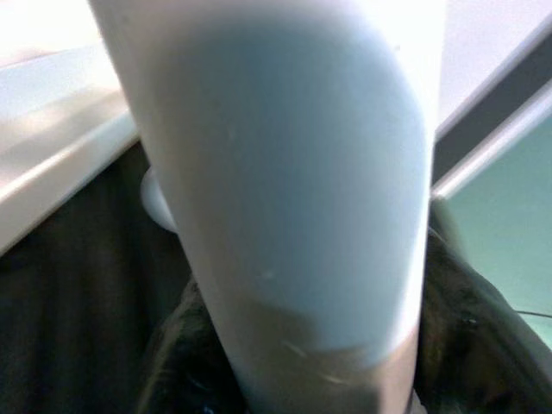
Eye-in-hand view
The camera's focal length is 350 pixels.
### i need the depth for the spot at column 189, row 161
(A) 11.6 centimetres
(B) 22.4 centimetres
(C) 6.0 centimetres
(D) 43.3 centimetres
(C)

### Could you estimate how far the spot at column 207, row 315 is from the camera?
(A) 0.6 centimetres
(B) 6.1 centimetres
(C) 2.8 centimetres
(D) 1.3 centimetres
(B)

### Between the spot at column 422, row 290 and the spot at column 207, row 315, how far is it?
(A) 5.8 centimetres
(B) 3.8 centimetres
(B)

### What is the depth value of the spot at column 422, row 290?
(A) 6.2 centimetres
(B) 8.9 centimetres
(A)

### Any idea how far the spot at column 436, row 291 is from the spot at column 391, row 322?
1.0 centimetres

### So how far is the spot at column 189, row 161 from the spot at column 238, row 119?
1.2 centimetres

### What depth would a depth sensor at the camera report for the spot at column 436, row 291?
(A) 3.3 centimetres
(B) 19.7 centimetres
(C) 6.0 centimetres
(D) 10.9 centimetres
(C)

